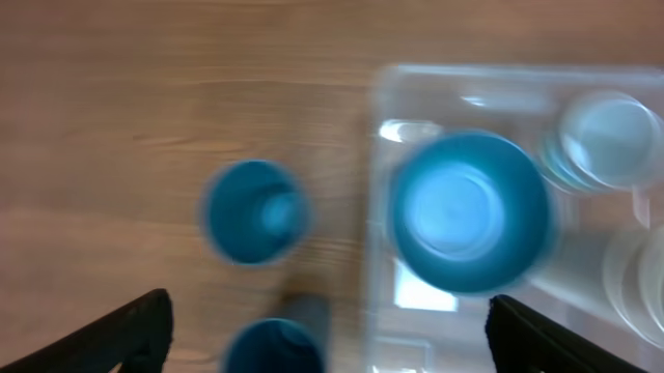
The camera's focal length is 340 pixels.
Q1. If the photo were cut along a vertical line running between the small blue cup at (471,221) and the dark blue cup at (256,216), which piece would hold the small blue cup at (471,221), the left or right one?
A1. Right

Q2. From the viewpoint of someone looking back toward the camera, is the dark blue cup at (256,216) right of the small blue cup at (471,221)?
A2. Yes

